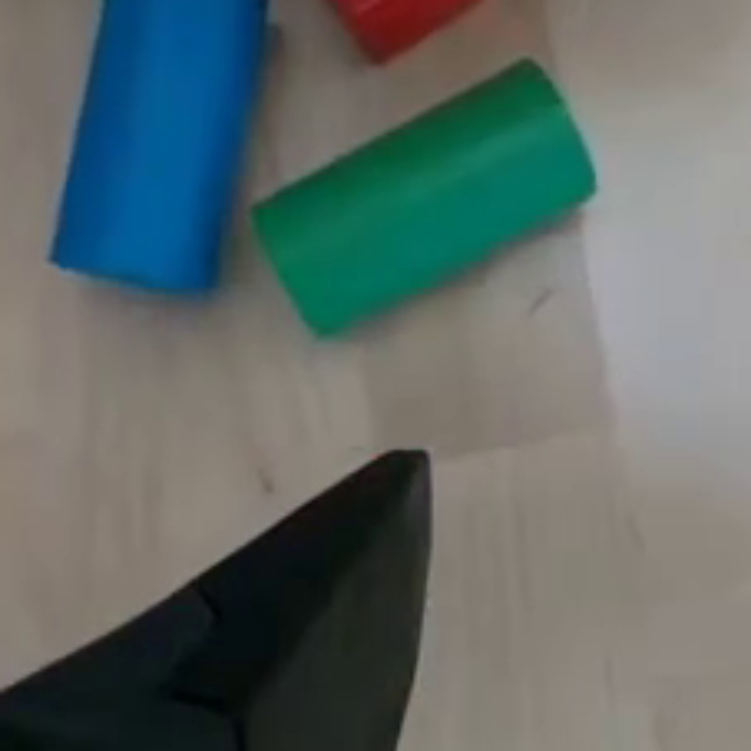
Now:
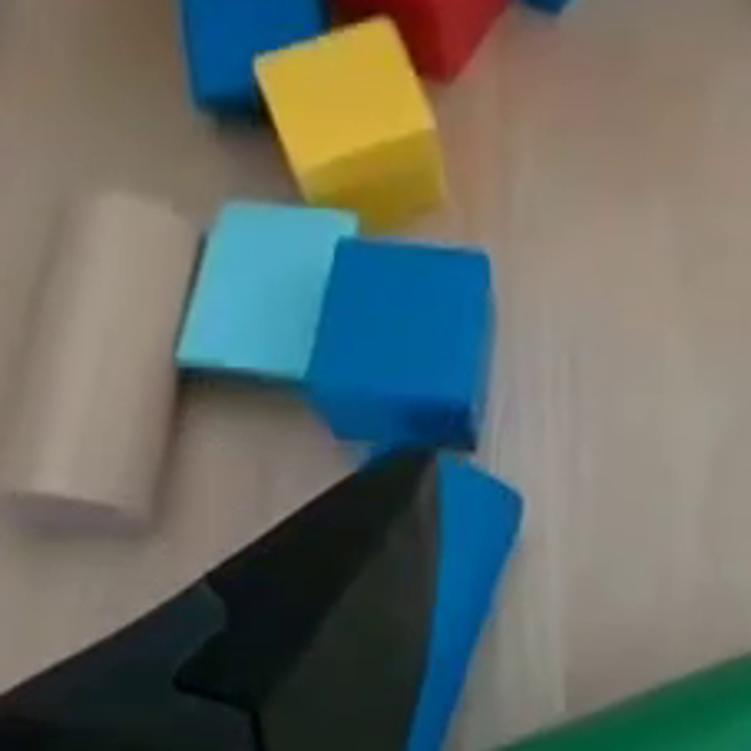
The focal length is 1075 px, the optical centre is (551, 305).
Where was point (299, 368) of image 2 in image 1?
out of view
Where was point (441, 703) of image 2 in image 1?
[222, 168]
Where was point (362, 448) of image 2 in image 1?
out of view
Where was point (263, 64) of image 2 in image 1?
out of view
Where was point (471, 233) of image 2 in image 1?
out of view
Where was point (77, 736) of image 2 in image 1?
on the gripper
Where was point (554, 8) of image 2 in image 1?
out of view
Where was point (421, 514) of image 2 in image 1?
on the gripper
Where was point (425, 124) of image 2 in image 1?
out of view
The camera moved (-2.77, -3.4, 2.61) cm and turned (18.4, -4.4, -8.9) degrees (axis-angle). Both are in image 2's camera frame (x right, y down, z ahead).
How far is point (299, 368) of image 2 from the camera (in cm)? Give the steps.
Same point in image 1: out of view, so can't triangulate
Estimated depth: about 20.2 cm
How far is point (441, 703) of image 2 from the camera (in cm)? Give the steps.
Same point in image 1: (222, 168)
Lens distortion: small
Without the rotation = (222, 168) rotated by (-18.4, 4.4, 8.9) degrees = (307, 472)
Shift in y = 472 - 703 = -231 px
Pixels from centre = 472 - 305 = 167 px
Depth = (focal length * move down - pixels from centre * move ahead) / shift = (1075 * (-3.4) - 167 * 2.61) / (-231) = (-3655 - 435.87) / (-231) = -4090.87 / (-231) = 17.7 cm
